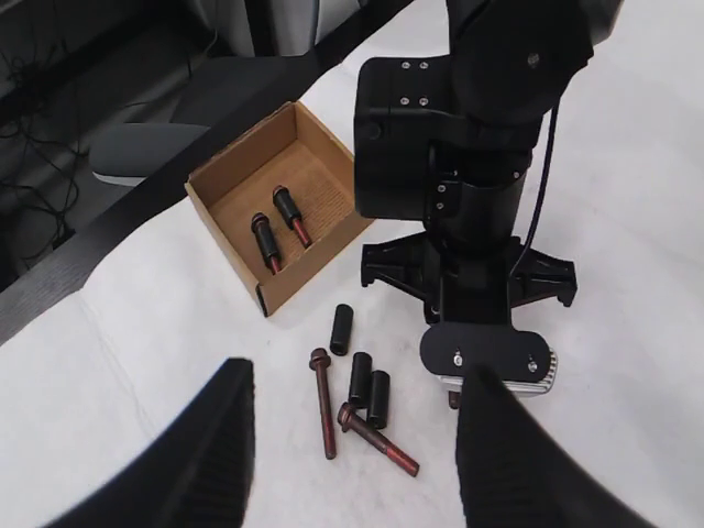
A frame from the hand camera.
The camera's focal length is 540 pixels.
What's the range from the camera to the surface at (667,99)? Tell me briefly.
Its depth is about 565 millimetres.

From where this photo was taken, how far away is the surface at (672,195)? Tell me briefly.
I'd say 486 millimetres.

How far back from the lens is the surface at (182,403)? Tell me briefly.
I'd estimate 422 millimetres.

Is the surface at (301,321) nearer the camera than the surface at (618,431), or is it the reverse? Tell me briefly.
I'd say the surface at (618,431).

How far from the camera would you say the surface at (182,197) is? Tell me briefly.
Its depth is about 566 millimetres.

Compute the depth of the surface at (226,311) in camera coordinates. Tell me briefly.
Roughly 470 millimetres from the viewpoint.

